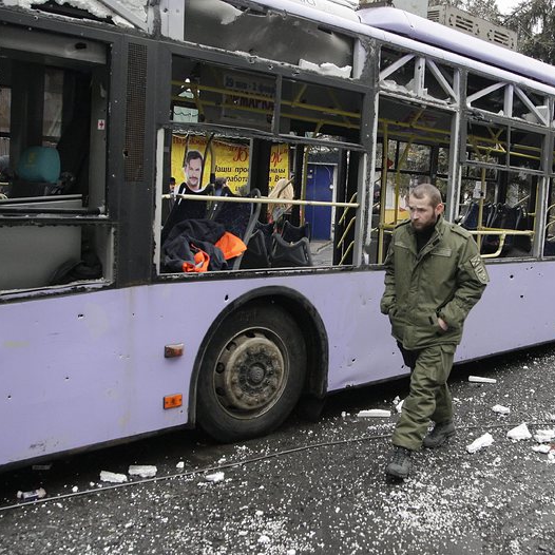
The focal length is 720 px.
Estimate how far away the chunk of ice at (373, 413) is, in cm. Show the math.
Edge pixels: (357, 413), (391, 413)
True span ≈ 27.4 cm
Apparent span = 391 - 357 = 34 px
Distance from the camera = focal length * true span / apparent span = 720 * 27.4 / 34 = 580.2 cm
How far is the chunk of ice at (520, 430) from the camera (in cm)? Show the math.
Edge pixels: (507, 437), (527, 427)
True span ≈ 17.3 cm
Apparent span = sqrt((527 - 507)^2 + (437 - 427)^2) = 22 px
Distance from the camera = focal length * true span / apparent span = 720 * 17.3 / 22 = 566.2 cm
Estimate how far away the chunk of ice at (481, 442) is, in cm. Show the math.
Edge pixels: (467, 451), (492, 436)
True span ≈ 21.3 cm
Apparent span = sqrt((492 - 467)^2 + (451 - 436)^2) = 29 px
Distance from the camera = focal length * true span / apparent span = 720 * 21.3 / 29 = 528.8 cm
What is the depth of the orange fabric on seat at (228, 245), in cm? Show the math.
Edge pixels: (219, 238), (241, 255)
True span ≈ 18.7 cm
Apparent span = sqrt((241 - 219)^2 + (255 - 238)^2) = 28 px
Distance from the camera = focal length * true span / apparent span = 720 * 18.7 / 28 = 480.9 cm
